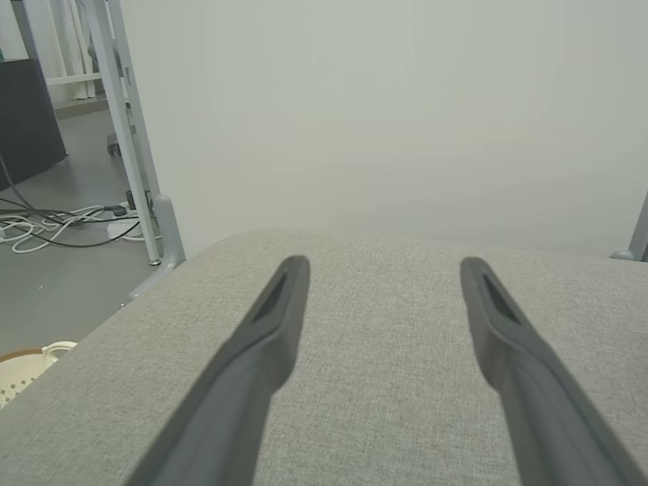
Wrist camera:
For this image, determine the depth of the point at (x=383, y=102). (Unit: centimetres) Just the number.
68.4

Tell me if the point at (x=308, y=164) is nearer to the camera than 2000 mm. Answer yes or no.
Yes

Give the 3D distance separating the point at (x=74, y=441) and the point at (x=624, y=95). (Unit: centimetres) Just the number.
75.4

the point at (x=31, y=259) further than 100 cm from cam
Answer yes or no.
Yes

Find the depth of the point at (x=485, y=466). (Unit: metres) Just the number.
0.203

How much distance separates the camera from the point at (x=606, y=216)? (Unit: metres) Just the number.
0.618

